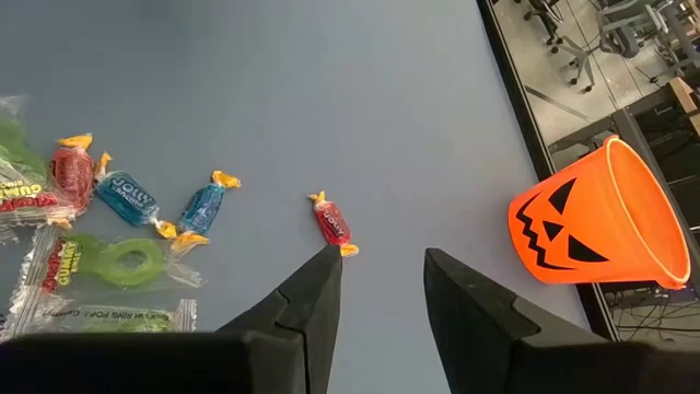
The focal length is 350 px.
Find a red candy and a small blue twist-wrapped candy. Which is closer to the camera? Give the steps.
Red candy: pixel (331, 222), depth ~ 25.3 cm
Small blue twist-wrapped candy: pixel (120, 192), depth ~ 18.1 cm
Compare the depths: 18.1 < 25.3
Answer: small blue twist-wrapped candy
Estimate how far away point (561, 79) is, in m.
3.549
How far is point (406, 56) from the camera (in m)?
0.406
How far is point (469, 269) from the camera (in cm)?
8.9
